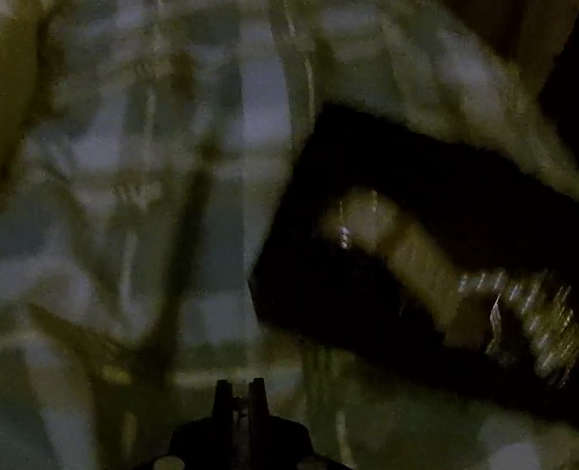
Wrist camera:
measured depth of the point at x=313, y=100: 198 mm.
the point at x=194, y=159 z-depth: 162 mm.
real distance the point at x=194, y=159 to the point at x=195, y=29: 141 mm.
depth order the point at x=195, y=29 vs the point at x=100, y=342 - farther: The point at x=195, y=29.
